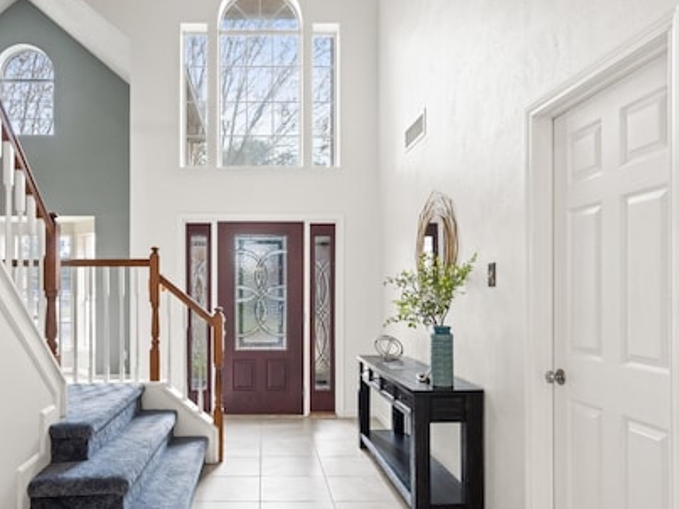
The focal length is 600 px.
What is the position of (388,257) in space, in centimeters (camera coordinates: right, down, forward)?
(44, 3, 573)

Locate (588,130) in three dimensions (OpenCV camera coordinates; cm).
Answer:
(98, -49, 255)

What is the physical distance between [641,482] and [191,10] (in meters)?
5.55

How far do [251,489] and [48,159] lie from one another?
509cm

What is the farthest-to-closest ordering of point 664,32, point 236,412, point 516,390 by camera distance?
1. point 236,412
2. point 516,390
3. point 664,32

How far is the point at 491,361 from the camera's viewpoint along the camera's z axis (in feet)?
10.6

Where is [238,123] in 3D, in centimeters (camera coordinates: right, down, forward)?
(-105, -134, 613)

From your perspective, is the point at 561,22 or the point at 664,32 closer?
the point at 664,32

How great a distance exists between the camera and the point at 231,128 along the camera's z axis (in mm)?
6105

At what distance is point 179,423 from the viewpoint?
4132mm

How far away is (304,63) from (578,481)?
4.84 meters

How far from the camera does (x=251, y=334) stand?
592 cm

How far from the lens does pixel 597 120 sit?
2477mm

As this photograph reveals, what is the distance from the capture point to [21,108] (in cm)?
692

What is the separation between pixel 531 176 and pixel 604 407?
1.02m

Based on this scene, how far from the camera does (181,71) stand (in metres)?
5.92

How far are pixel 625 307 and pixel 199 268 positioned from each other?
4309mm

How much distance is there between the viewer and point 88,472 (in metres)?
2.66

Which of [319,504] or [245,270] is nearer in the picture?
[319,504]

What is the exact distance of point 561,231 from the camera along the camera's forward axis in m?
2.72

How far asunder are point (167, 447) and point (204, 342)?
1.94m

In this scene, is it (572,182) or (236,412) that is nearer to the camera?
(572,182)

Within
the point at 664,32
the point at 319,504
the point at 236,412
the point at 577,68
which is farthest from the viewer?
the point at 236,412
